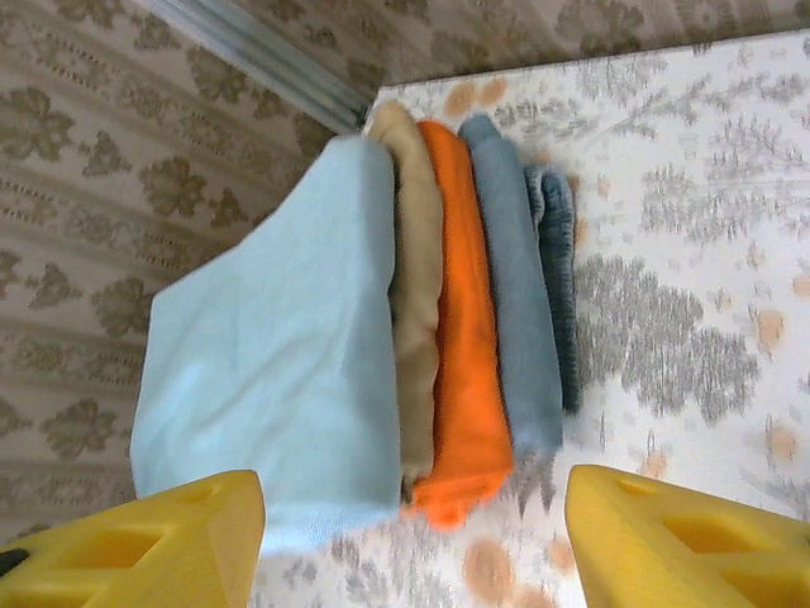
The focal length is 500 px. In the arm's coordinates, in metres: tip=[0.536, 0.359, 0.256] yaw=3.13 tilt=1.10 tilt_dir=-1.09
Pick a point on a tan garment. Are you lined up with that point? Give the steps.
Tan garment: at (411, 304)
Spot straight below the gripper: (729, 520)
Gap right in the image ~ -0.110 m
Gap up in the image ~ 0.122 m
Image right, in the arm's axes = (cos(yaw), sin(yaw)) = (cos(3.13), sin(3.13)) = (-1.000, 0.012)
Image up, in the arm's axes = (-sin(yaw), cos(yaw)) = (-0.012, -1.000)
Move = gap right * image right + gap up * image up = -0.110 * (-1.000, 0.012) + 0.122 * (-0.012, -1.000) = (0.109, -0.123) m
New position = tip + move = (0.536, 0.359) + (0.109, -0.123) = (0.645, 0.236) m
Length of the move = sqrt(0.109**2 + (-0.123)**2) = 0.164 m
Lined up (within 0.02 m)? 0.164 >= 0.02, so no
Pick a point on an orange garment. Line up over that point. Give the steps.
Orange garment: at (462, 341)
Spot straight below the gripper: (729, 520)
Gap right in the image ~ -0.097 m
Gap up in the image ~ 0.103 m
Image right, in the arm's axes = (cos(yaw), sin(yaw)) = (cos(3.13), sin(3.13)) = (-1.000, 0.012)
Image up, in the arm's axes = (-sin(yaw), cos(yaw)) = (-0.012, -1.000)
Move = gap right * image right + gap up * image up = -0.097 * (-1.000, 0.012) + 0.103 * (-0.012, -1.000) = (0.096, -0.104) m
New position = tip + move = (0.536, 0.359) + (0.096, -0.104) = (0.632, 0.255) m
Length of the move = sqrt(0.096**2 + (-0.104)**2) = 0.142 m
Lined up before the move (within 0.02 m)? 0.142 >= 0.02, so no
